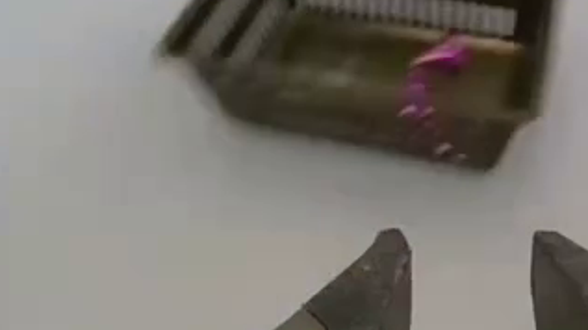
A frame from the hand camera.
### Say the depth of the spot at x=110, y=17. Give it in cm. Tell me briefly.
In this image, the depth of the spot at x=110, y=17 is roughly 35.8 centimetres.

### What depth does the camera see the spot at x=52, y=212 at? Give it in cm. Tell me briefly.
The distance from the camera to the spot at x=52, y=212 is 27.9 centimetres.

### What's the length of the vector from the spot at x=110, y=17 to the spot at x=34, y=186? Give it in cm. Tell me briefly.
A string stretched from the spot at x=110, y=17 to the spot at x=34, y=186 would measure 11.6 centimetres.

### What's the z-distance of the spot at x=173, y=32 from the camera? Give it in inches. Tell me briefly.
Measured from the camera, the spot at x=173, y=32 is 10.2 inches away.

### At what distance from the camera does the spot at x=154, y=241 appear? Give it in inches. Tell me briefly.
The distance from the camera to the spot at x=154, y=241 is 10.2 inches.

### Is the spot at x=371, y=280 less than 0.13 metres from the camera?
yes

